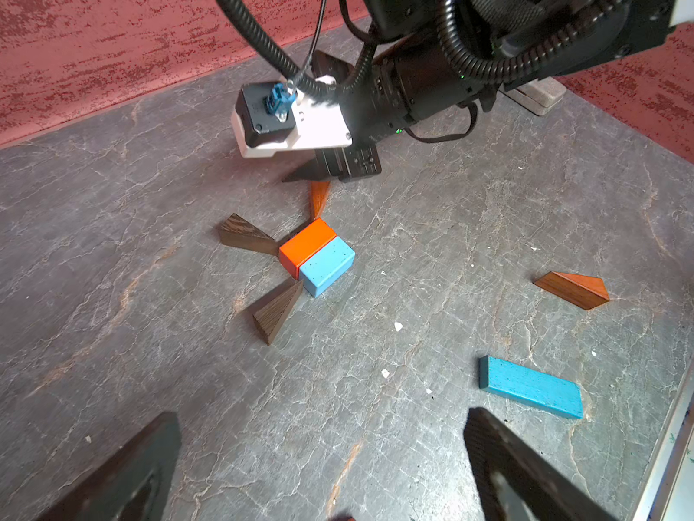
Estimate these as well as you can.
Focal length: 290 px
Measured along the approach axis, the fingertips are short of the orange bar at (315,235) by 231 millimeters.
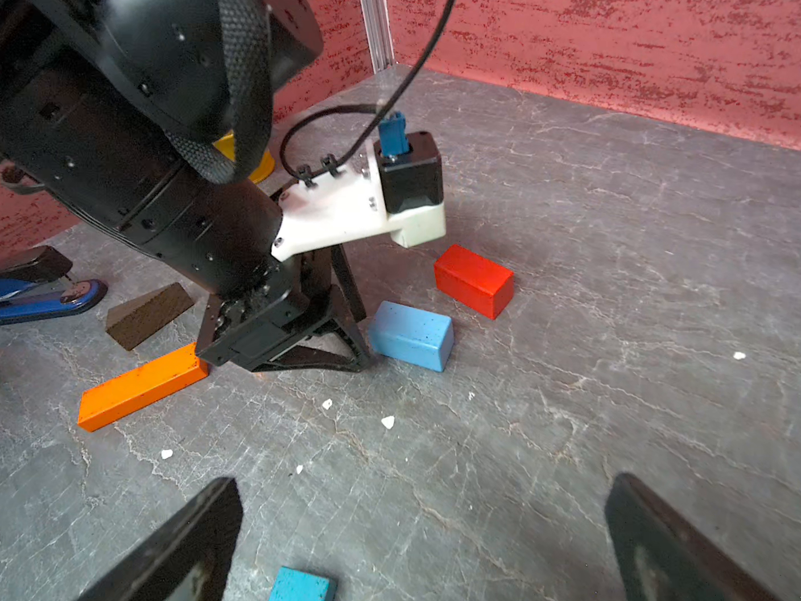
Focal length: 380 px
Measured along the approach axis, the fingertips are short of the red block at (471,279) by 208 millimeters.
